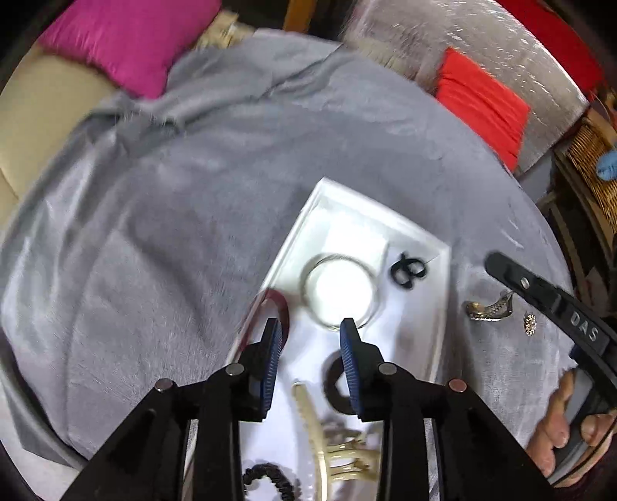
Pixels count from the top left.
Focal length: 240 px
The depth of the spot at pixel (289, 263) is 18.4 centimetres.
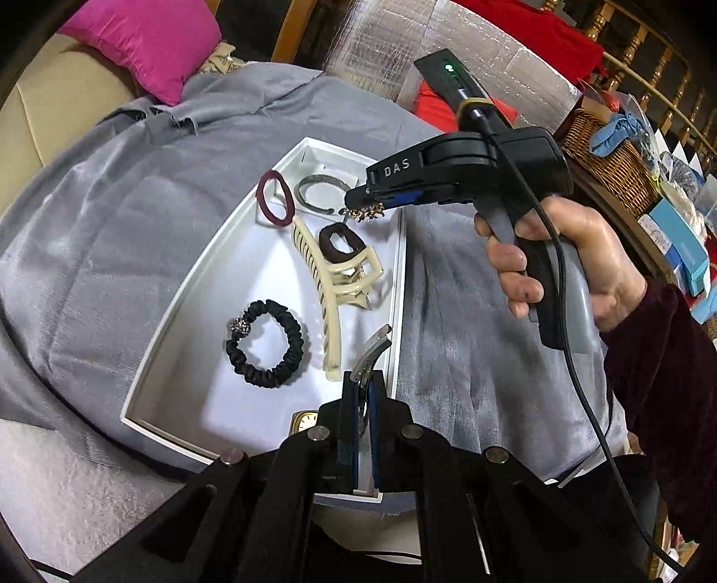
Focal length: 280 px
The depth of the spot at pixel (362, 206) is 22.8 centimetres.
